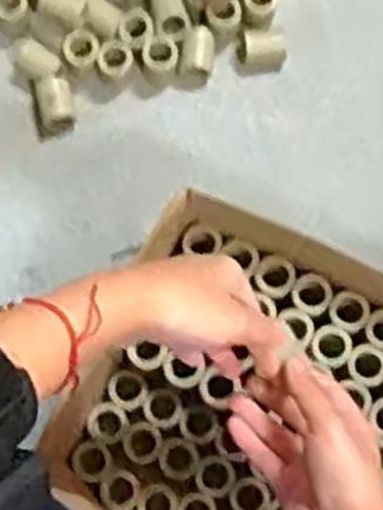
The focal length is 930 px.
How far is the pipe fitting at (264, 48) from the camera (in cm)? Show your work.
Endpoints: (237, 51), (286, 51)
Actual span: about 4.1 cm
Apparent span = 286 - 237 = 49 px
Depth = focal length * actual span / apparent span = 930 * 4.1 / 49 = 77.8 cm
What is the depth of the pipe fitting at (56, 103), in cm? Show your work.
Endpoints: (49, 75), (57, 136)
Actual span: about 5.0 cm
Apparent span = sqrt((57 - 49)^2 + (136 - 75)^2) = 62 px
Depth = focal length * actual span / apparent span = 930 * 5.0 / 62 = 75.0 cm
